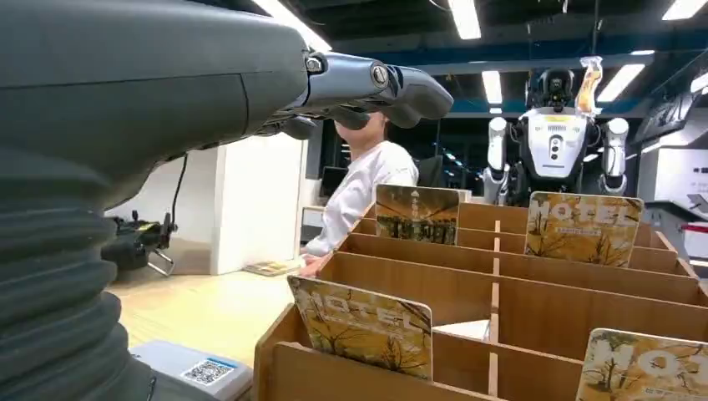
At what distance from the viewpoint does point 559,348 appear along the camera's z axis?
19.6 centimetres

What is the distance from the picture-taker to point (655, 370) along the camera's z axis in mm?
111

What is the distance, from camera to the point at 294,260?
69.5cm

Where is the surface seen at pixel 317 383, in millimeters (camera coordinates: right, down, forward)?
(-16, 81, 162)

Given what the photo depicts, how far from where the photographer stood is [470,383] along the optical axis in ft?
0.523

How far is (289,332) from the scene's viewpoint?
0.619 feet

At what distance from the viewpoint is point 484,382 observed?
6.21 inches

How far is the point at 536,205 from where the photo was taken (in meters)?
0.213

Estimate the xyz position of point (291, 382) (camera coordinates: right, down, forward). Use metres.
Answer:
(-0.028, 0.083, 0.167)

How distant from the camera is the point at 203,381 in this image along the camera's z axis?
20.7cm

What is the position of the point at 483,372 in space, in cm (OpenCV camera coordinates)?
(5.8, 7.4, 15.8)

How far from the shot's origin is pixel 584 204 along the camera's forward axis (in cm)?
20.2
